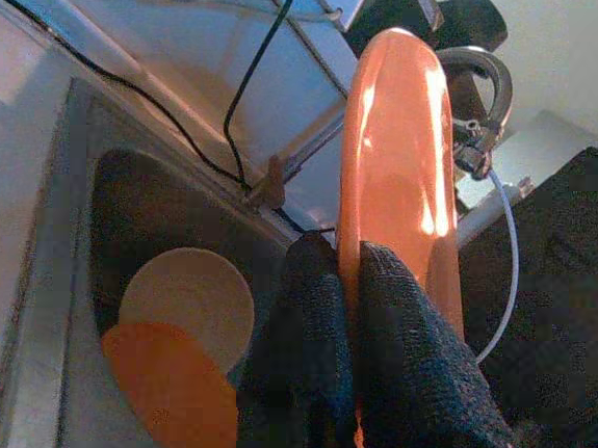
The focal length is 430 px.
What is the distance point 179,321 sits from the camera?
54.0cm

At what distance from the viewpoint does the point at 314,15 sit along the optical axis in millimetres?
496

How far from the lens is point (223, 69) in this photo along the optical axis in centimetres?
52.8

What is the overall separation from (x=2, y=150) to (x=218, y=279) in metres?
0.338

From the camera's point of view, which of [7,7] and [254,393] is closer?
[254,393]

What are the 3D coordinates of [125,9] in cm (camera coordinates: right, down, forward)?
(-18.8, -23.2, 45.9)

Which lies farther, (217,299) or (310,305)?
(217,299)

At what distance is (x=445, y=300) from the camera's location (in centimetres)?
19.4

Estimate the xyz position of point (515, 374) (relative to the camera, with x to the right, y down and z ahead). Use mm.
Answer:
(289, 202, 559)

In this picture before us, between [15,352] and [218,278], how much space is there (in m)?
0.402

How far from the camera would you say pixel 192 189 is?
1.709 feet

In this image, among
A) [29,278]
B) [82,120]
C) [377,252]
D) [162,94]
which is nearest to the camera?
[377,252]

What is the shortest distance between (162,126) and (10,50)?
0.193m

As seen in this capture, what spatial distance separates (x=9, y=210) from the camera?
0.223 metres

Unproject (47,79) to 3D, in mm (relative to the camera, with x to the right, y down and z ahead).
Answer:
(-216, -124, 365)

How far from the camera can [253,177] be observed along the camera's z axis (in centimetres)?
61.6

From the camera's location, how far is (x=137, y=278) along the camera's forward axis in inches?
19.65

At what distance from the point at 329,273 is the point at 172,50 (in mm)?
499

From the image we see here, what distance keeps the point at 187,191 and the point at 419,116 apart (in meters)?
0.388

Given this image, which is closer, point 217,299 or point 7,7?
point 7,7

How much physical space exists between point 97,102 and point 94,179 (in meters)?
0.135

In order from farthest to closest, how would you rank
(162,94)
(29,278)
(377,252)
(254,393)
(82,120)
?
(162,94), (82,120), (29,278), (377,252), (254,393)

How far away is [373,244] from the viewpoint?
89 mm
